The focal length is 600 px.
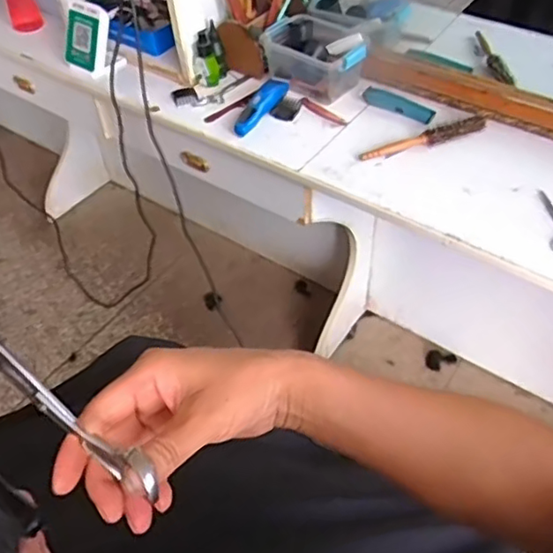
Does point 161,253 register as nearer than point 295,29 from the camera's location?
No

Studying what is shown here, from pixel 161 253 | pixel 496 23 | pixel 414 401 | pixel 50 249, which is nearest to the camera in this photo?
pixel 414 401

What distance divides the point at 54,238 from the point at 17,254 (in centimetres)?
12.1

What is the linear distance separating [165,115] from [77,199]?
1126 mm

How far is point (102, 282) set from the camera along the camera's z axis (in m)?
1.850

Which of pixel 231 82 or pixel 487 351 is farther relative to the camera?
pixel 487 351

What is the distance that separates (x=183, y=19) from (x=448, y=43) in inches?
22.94

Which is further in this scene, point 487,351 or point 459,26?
point 487,351

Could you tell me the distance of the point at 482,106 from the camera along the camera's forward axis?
1.103 metres

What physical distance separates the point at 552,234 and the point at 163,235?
1141mm

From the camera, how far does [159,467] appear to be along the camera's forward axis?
31.1cm

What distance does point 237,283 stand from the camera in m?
1.813

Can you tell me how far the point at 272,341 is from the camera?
1.789m

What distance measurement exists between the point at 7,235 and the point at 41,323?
0.328 meters

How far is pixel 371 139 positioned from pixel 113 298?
1.046 metres

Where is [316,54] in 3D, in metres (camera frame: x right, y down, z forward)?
(0.079, -0.445, 1.159)

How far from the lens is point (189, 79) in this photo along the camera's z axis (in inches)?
47.84

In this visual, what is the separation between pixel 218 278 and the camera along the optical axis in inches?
71.36

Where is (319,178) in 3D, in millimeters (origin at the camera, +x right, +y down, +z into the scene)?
(75, -169, 1016)

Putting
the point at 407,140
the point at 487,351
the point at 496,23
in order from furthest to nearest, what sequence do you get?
the point at 487,351 → the point at 496,23 → the point at 407,140

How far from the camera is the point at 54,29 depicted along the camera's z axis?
144.9cm

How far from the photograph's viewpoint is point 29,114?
87.99 inches

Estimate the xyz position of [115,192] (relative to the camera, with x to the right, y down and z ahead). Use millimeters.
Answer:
(-570, -299, 2127)
